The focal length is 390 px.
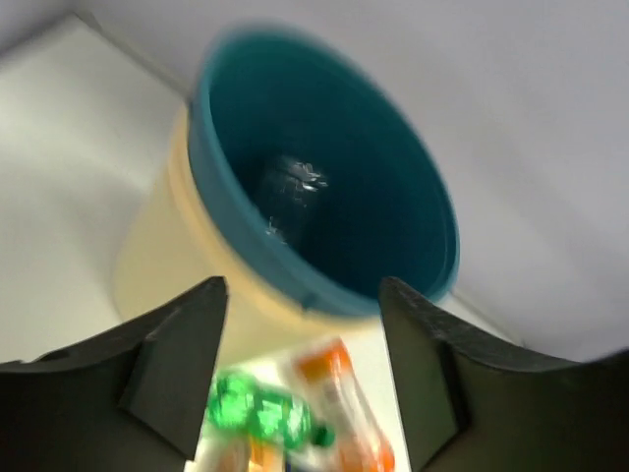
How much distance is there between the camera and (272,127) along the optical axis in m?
0.39

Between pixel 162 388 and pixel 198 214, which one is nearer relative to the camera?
pixel 162 388

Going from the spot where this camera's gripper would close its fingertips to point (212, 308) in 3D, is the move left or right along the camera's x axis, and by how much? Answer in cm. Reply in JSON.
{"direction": "left", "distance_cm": 3.0}

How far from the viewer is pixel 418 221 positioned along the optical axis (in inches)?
13.99

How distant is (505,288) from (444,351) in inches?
34.19

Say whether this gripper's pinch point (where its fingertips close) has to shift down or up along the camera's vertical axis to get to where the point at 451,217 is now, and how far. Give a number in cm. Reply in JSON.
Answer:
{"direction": "up", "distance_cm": 3.7}

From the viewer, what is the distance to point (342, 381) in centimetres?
47.1

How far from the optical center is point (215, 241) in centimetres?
21.9

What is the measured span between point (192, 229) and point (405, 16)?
16.77 inches

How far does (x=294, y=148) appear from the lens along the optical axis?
40.4 centimetres

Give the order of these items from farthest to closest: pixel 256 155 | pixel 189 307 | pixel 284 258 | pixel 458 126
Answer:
1. pixel 458 126
2. pixel 256 155
3. pixel 284 258
4. pixel 189 307

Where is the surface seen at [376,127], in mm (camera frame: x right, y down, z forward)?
(58, -111, 373)

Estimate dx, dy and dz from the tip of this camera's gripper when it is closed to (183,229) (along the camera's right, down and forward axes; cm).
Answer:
(-7.5, -2.3, 8.3)

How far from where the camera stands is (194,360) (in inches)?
4.44

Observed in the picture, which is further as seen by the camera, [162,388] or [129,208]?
[129,208]

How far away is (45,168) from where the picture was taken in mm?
414

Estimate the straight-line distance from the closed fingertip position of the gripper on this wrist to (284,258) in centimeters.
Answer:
5.2

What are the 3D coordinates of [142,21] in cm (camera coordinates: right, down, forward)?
(-25.5, -32.1, 55.4)

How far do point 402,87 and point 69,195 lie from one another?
1.485ft

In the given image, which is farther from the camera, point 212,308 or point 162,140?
point 162,140

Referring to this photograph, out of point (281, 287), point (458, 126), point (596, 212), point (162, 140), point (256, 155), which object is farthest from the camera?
point (596, 212)

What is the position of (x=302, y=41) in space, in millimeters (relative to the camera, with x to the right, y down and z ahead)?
(-13, -168, 322)

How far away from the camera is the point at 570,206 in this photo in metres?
0.66

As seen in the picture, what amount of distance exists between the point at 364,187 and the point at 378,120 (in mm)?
68

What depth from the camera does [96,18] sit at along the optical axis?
0.56 metres

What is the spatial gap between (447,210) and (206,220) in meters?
0.22

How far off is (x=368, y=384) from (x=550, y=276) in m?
0.49
